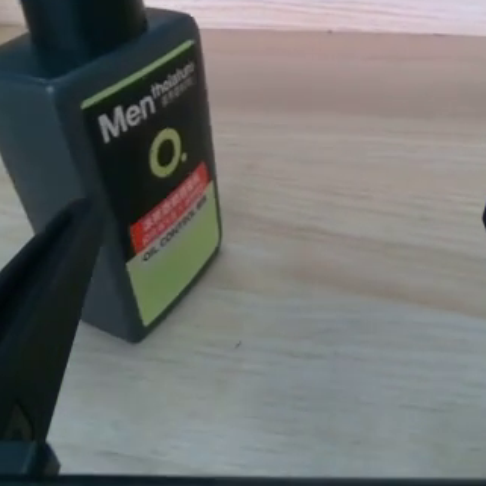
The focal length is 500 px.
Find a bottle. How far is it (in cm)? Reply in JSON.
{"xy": [90, 87], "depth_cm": 13.2}
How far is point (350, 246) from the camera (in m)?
0.229
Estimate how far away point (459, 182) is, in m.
0.261
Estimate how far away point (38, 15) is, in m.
0.128
